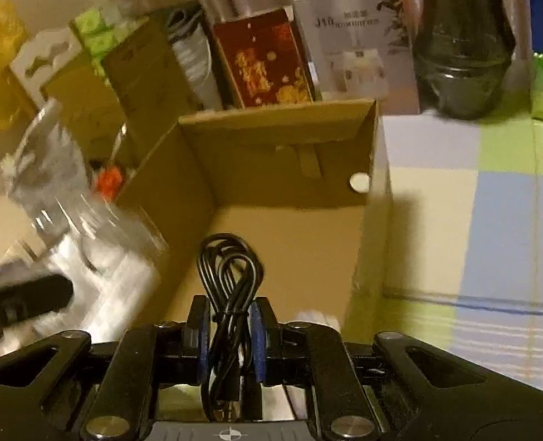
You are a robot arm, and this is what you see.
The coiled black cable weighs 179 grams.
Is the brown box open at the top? Yes, it is open.
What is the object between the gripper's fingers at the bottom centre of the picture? It is a black cable, looped and tied into a bundle.
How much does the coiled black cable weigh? The coiled black cable weighs 179 grams.
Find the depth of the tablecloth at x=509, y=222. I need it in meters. 0.368 meters
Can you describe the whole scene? An open brown box sits on a surface with a checked pattern, and a black gripper holds a bundled black cable at its near side. Clear, shiny plastic is on the left, and several other items, including a reddish-brown packet and a dark glossy object, stand behind the box.
